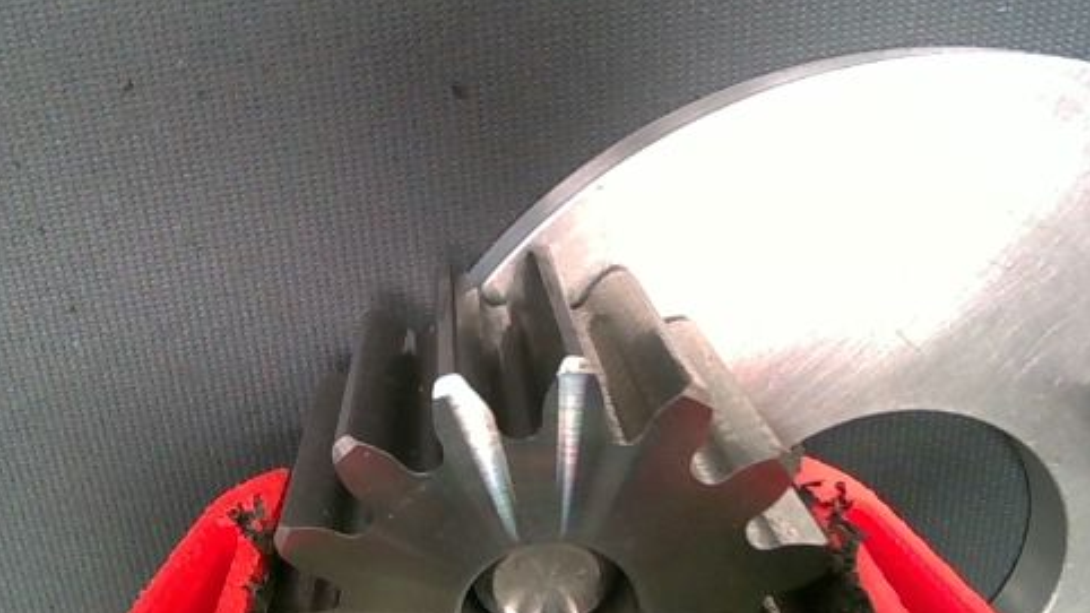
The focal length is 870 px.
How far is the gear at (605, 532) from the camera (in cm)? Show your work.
Physical span ≈ 4.7 cm
Opposite edges: (279, 532), (819, 532)
Span in pixels = 819 - 279 = 540 px
Depth = focal length · physical span / span in pixels = 870 · 4.7 / 540 = 7.6 cm
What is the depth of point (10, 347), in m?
0.11
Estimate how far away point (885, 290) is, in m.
0.10
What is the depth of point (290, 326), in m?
0.11
